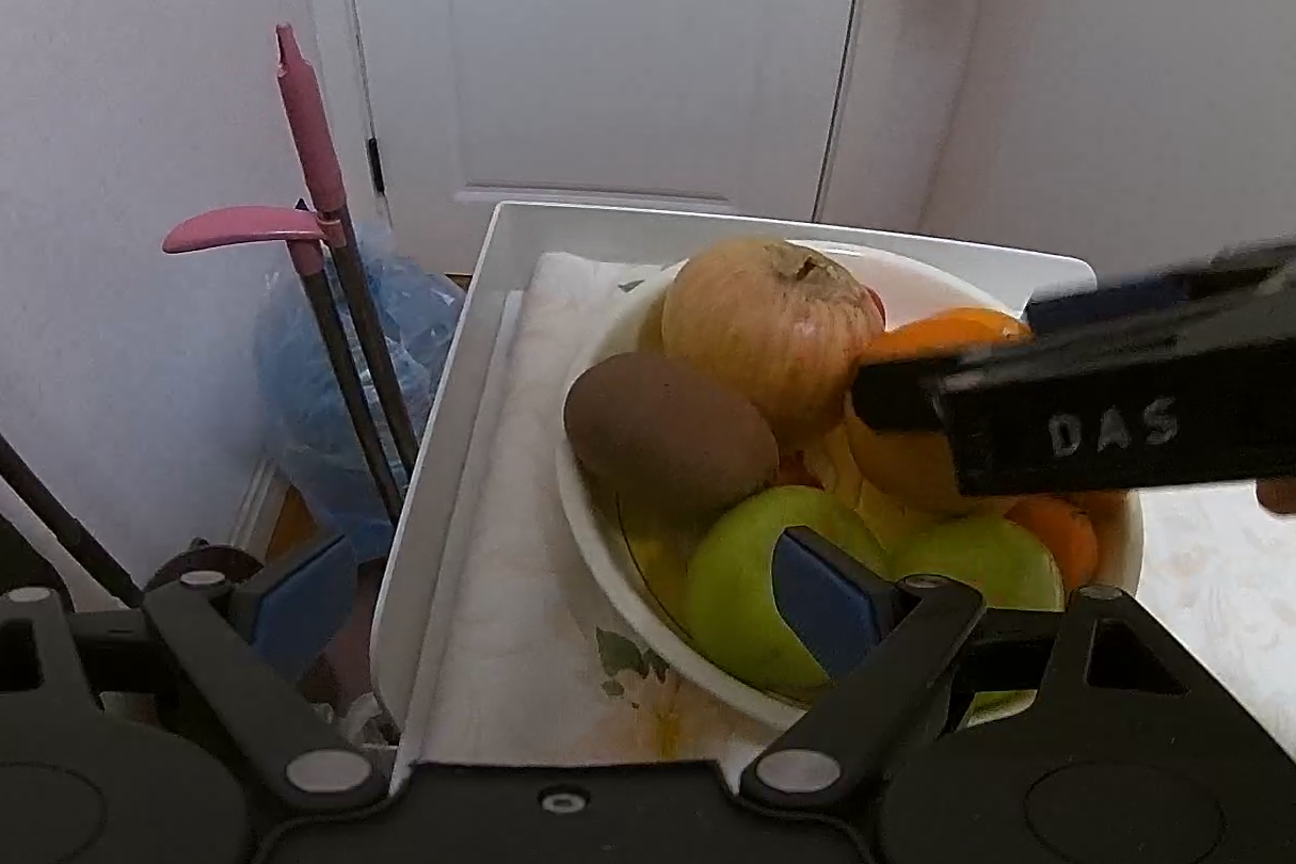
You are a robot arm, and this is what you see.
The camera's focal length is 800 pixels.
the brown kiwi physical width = 0.039 m
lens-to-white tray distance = 0.207 m
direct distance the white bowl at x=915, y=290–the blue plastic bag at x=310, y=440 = 0.736 m
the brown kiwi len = 0.060 m
